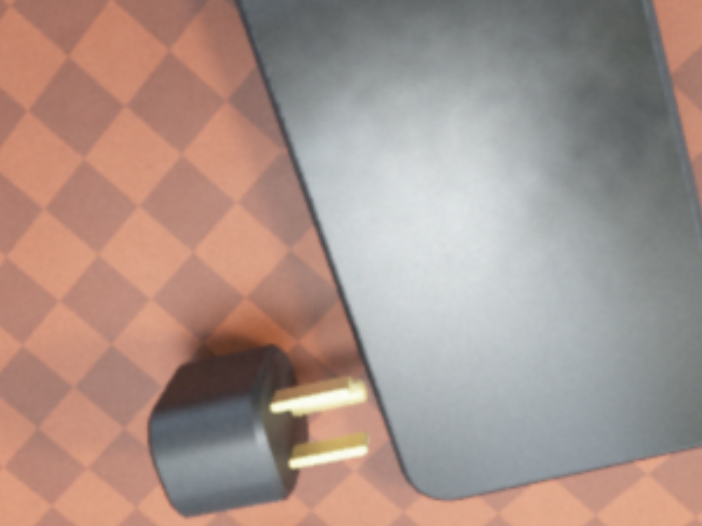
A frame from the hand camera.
> Can you tell how far the plug located at (x=242, y=431) is from the camera? Report lengths in centimeters. Return JSON.
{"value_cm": 19.4}
> Please report the distance between the lens and the phone located at (x=473, y=101). Report lengths in centimeters. Return JSON.
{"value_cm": 19.7}
> Depth estimate for pixel (x=3, y=435), please. Report lengths in centimeters. Return JSON.
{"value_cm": 24.1}
> Quick one: depth of pixel (x=494, y=510)? Report lengths in centimeters. Return JSON.
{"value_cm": 23.4}
